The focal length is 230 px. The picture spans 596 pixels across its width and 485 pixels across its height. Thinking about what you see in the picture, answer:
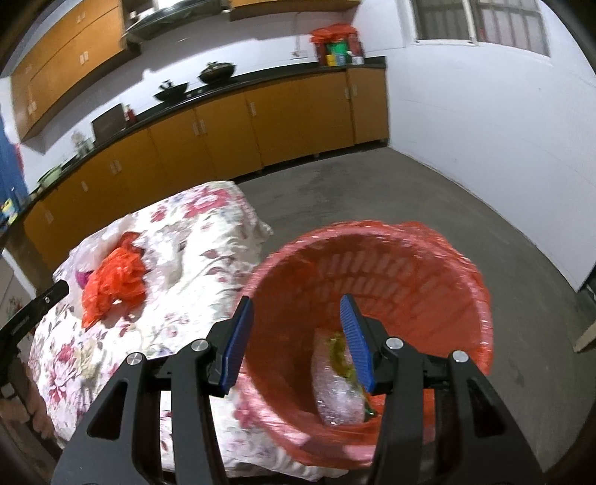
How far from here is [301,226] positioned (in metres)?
1.195

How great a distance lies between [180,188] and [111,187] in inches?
25.08

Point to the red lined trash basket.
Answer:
[372, 317]

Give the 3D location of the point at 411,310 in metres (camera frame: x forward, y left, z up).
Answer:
(0.319, -0.178, -0.107)

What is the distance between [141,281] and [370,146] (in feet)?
6.876

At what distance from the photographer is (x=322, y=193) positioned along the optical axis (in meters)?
1.409

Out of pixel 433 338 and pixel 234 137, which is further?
pixel 234 137

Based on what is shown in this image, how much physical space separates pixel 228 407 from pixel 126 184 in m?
1.911

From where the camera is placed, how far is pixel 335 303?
0.361 m

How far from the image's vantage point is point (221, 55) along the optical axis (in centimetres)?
147.5

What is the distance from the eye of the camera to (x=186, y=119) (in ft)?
4.329

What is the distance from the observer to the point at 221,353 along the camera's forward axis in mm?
73

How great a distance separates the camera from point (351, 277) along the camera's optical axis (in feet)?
1.131

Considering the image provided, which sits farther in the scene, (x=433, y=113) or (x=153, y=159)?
(x=153, y=159)

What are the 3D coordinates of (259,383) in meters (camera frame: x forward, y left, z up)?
(0.184, 0.035, -0.132)

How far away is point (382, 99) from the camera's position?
158.2 centimetres

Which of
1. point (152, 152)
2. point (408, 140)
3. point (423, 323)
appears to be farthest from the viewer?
point (408, 140)

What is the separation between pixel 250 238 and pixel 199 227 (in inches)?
4.19
